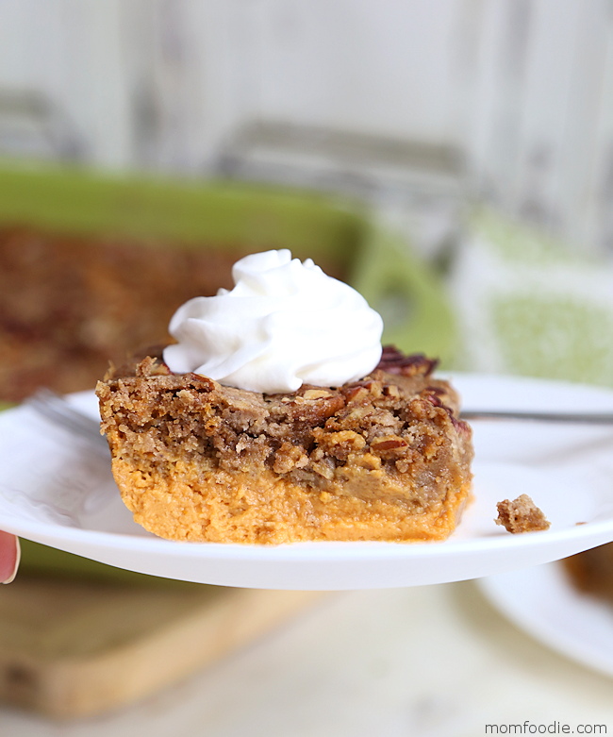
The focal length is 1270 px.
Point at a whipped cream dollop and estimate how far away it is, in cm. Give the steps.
Pixel: (277, 328)
Edges: (170, 332), (381, 325)
Size in pixels = sqrt((381 - 170)^2 + (332 - 325)^2) = 211 px
True size ≈ 4.6 cm
Depth = focal length * true size / size in pixels = 1270 * 4.6 / 211 = 27.7 cm
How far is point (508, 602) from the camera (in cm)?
35.5
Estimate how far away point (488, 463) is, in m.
0.300
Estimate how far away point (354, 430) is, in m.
0.264
